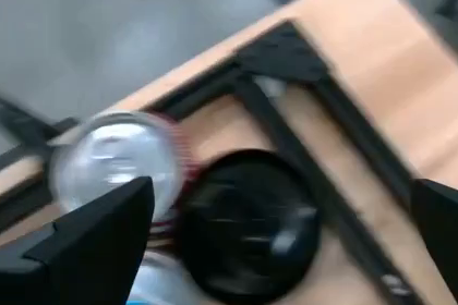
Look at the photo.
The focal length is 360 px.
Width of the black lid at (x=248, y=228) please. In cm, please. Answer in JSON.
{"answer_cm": 5}
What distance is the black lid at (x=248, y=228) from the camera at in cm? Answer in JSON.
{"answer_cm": 12}
